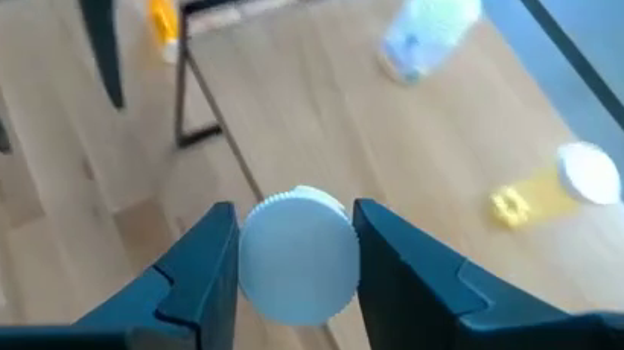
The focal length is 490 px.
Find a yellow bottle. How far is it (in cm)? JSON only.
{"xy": [573, 183], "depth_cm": 21.6}
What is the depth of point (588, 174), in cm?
21.8
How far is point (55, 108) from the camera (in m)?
0.409
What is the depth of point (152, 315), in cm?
6.0
